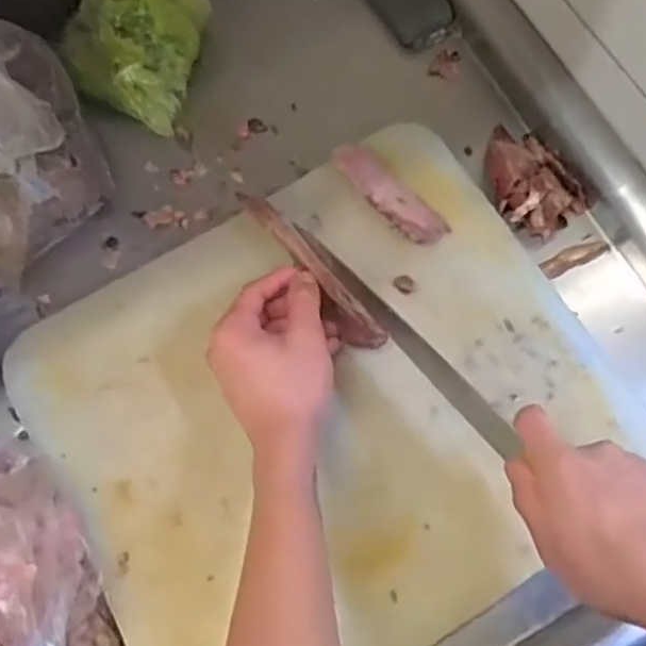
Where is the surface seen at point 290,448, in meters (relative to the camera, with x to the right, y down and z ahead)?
(-0.021, 0.079, 0.458)

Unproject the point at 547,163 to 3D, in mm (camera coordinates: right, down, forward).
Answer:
(185, -131, 585)

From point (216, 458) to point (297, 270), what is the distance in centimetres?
15.0

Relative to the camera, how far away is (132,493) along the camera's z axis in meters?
0.522

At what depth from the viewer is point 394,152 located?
1.898 ft

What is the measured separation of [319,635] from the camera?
0.375 meters

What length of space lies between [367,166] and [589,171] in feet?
0.601

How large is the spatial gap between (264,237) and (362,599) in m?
0.274

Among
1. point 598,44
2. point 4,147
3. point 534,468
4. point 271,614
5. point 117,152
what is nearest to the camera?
point 271,614

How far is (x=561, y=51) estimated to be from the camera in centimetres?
59.4

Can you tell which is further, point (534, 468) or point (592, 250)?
point (592, 250)

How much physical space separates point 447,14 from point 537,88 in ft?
0.383

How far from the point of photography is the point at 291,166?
0.617 m

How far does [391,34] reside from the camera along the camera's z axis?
0.652 m

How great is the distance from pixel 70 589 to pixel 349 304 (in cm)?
26.6

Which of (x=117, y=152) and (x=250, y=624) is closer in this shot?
(x=250, y=624)

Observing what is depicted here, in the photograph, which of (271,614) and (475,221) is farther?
(475,221)

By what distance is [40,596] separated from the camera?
1.491 ft

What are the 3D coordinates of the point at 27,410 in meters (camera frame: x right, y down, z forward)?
(-0.217, 0.064, 0.539)

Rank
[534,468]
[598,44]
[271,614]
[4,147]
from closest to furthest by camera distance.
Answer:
[271,614], [534,468], [4,147], [598,44]

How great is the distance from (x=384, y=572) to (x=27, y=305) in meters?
0.347

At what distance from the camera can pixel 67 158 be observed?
1.818 feet

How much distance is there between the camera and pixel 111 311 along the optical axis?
558 mm
